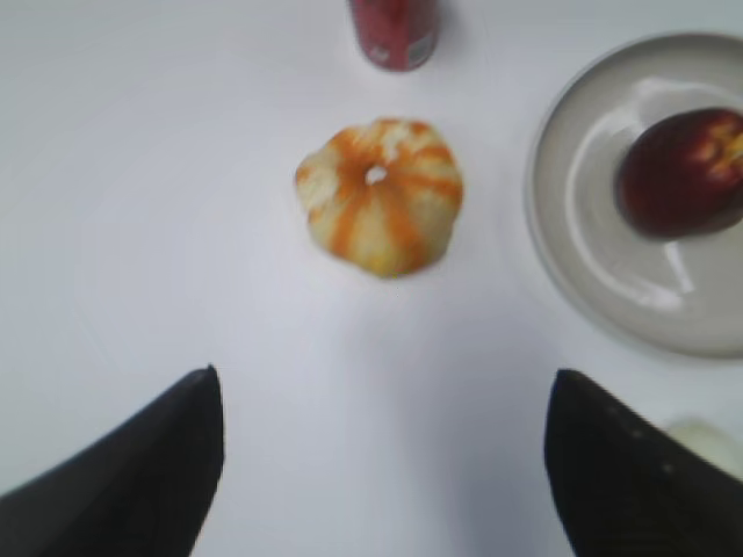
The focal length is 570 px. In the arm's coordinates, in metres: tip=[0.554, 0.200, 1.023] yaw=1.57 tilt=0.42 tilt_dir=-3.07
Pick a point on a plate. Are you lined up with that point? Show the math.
Plate: pixel (671, 293)
Going straight down, the gripper lands at: (388, 334)
Offset right in the image ≈ 0.175 m
Offset up in the image ≈ 0.028 m
Image right, in the arm's axes = (cos(yaw), sin(yaw)) = (cos(1.57), sin(1.57)) = (0.001, 1.000)
Image up, in the arm's axes = (-sin(yaw), cos(yaw)) = (-1.000, 0.001)
Move = offset right × image right + offset up × image up = 0.175 × (0.001, 1.000) + 0.028 × (-1.000, 0.001) = (-0.028, 0.175) m
Target = tip + move = (0.554, 0.200) + (-0.028, 0.175) = (0.526, 0.375) m
Length of the move = √((-0.028)² + 0.175²) = 0.177 m
Lined up (within 0.02 m)? 0.177 ≥ 0.02, so no
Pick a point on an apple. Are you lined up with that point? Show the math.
Apple: pixel (679, 179)
Going straight down, the gripper lands at: (388, 334)
Offset right in the image ≈ 0.154 m
Offset up in the image ≈ 0.088 m
Image right, in the arm's axes = (cos(yaw), sin(yaw)) = (cos(1.57), sin(1.57)) = (0.001, 1.000)
Image up, in the arm's axes = (-sin(yaw), cos(yaw)) = (-1.000, 0.001)
Move = offset right × image right + offset up × image up = 0.154 × (0.001, 1.000) + 0.088 × (-1.000, 0.001) = (-0.088, 0.154) m
Target = tip + move = (0.554, 0.200) + (-0.088, 0.154) = (0.466, 0.354) m
Length of the move = √((-0.088)² + 0.154²) = 0.177 m
Lined up (within 0.02 m)? 0.177 ≥ 0.02, so no
